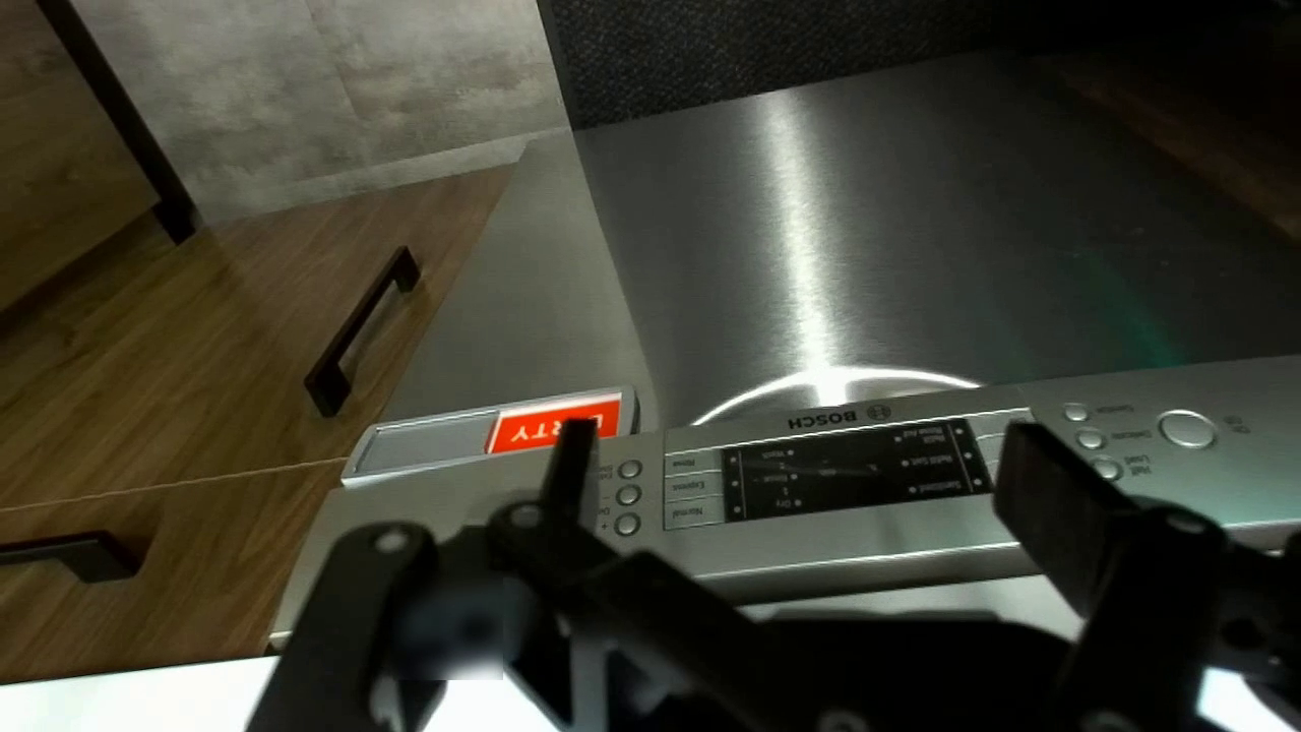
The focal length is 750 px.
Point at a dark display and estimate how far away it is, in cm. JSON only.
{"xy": [860, 470], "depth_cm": 35.5}
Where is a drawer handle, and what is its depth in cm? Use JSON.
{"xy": [356, 324], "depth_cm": 60.4}
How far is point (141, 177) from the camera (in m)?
0.98
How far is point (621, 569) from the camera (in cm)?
9.4
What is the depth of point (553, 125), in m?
1.03
